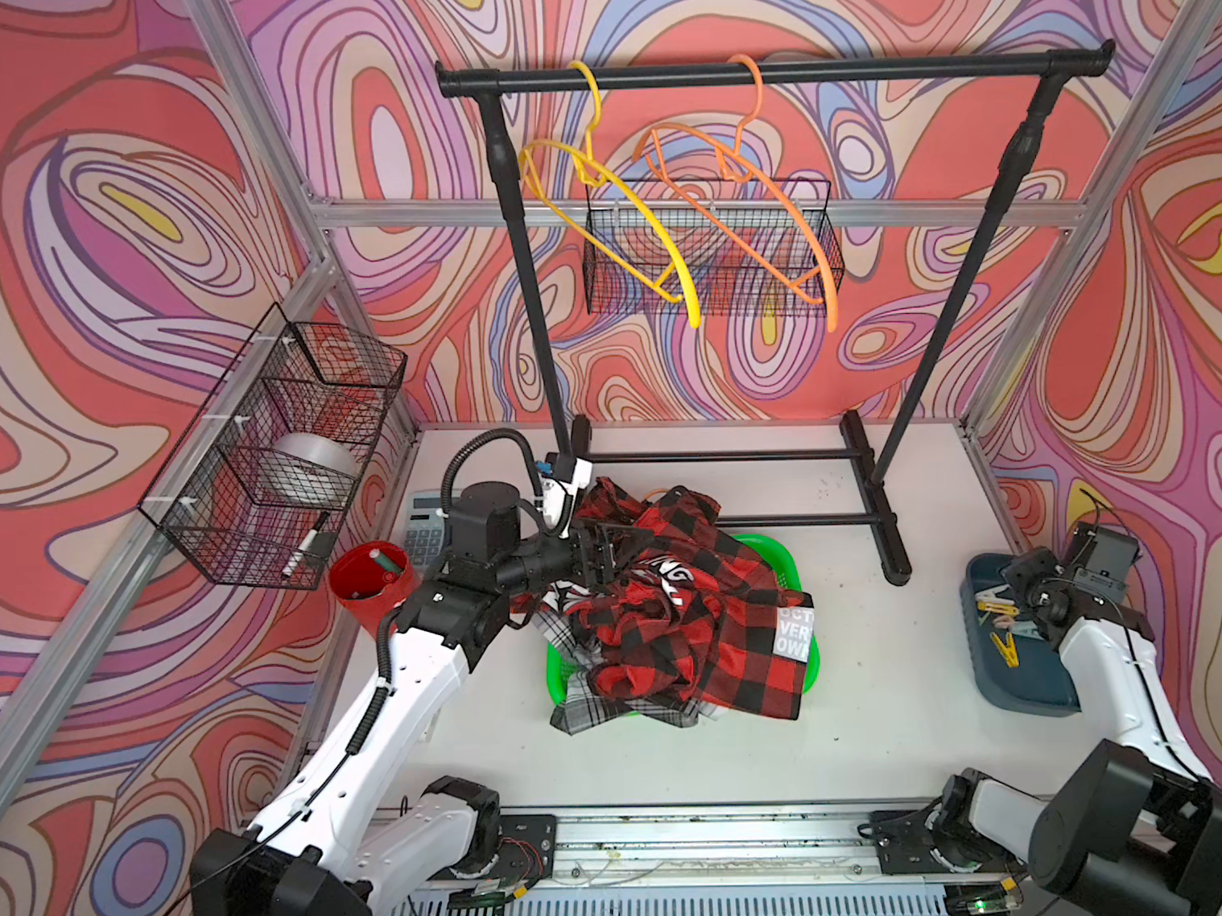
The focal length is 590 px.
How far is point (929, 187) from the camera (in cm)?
91.0
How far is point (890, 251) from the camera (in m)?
0.991
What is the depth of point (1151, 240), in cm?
80.8
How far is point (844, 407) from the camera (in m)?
1.238
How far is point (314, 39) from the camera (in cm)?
75.0
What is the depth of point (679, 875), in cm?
73.9
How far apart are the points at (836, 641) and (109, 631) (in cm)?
90.5
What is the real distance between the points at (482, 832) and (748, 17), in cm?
104.4
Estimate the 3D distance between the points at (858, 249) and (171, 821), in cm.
121.0
